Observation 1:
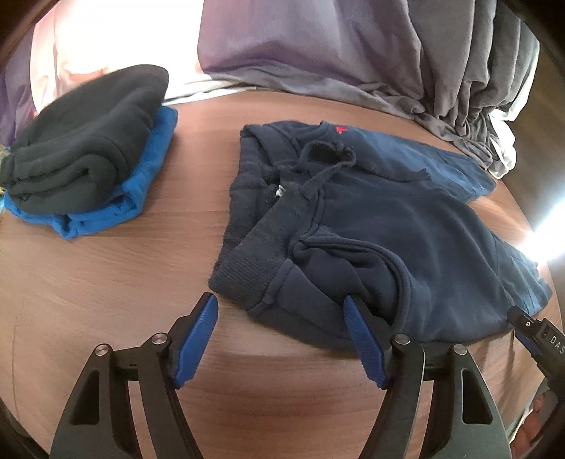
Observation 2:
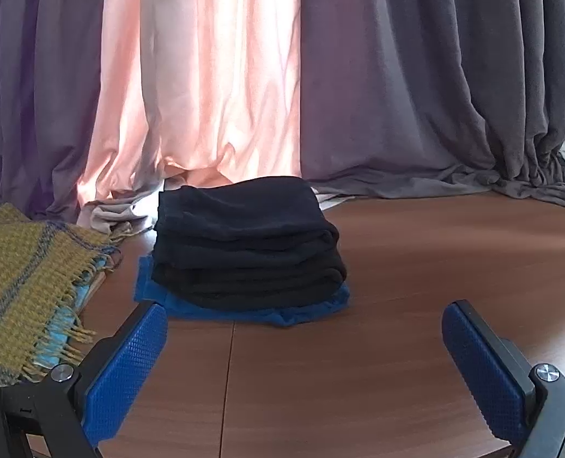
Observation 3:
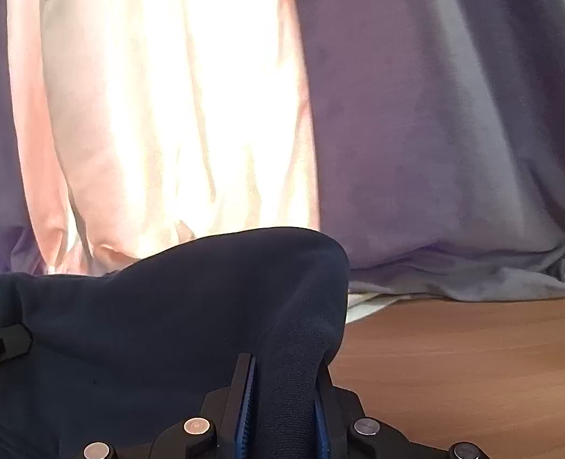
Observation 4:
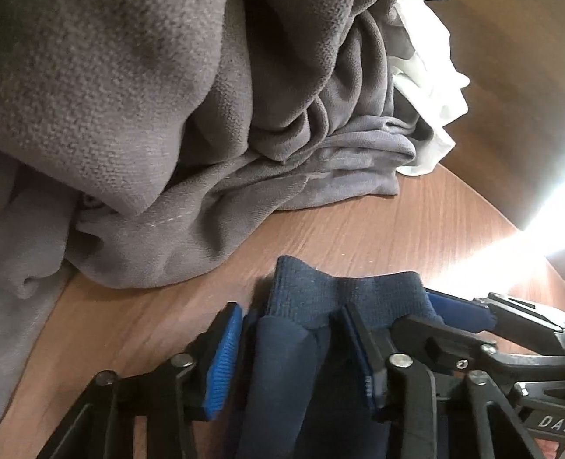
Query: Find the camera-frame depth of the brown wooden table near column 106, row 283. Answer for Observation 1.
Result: Roughly 12.7 centimetres.
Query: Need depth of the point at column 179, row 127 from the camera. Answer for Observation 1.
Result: Approximately 26.9 centimetres.
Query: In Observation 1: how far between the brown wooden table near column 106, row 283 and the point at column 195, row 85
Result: The distance is about 39.8 centimetres.
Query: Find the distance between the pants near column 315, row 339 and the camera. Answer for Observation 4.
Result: About 10.8 centimetres from the camera.
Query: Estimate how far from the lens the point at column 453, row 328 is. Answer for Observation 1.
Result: 11.2 centimetres.
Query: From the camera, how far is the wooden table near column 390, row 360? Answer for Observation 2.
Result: 37.5 centimetres from the camera.
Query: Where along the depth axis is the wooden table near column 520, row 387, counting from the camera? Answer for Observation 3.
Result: Depth: 27.0 centimetres.
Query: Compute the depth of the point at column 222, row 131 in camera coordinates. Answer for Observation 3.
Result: 34.7 centimetres.
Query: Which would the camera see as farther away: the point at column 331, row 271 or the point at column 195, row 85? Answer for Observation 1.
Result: That's the point at column 195, row 85.
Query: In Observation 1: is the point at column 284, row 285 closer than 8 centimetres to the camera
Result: no
